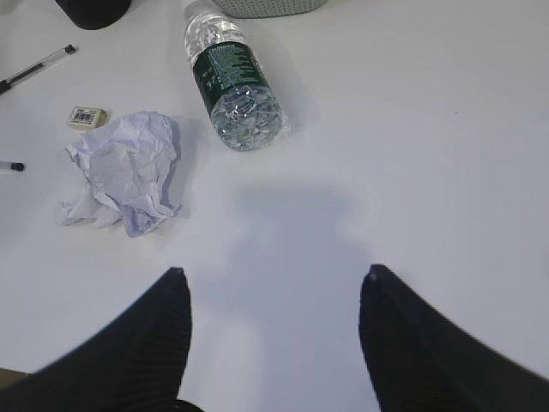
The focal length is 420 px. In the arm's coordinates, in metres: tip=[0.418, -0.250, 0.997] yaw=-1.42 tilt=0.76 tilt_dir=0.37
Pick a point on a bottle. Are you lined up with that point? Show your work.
Bottle: at (232, 81)
Going straight down, the gripper lands at: (325, 308)
Error right in the picture ≈ -0.064 m
Error up in the picture ≈ 0.179 m
Picture right, in the arm's axes = (cos(yaw), sin(yaw)) = (cos(-1.42), sin(-1.42)) = (0.150, -0.989)
Picture up, in the arm's axes = (-sin(yaw), cos(yaw)) = (0.989, 0.150)
Move = error right * picture right + error up * picture up = -0.064 * (0.150, -0.989) + 0.179 * (0.989, 0.150) = (0.167, 0.090) m
Target = tip + move = (0.418, -0.250) + (0.167, 0.090) = (0.585, -0.160) m
Length of the move = sqrt(0.167^2 + 0.090^2) = 0.190 m
Lined up (within 0.02 m)? 0.190 >= 0.02, so no
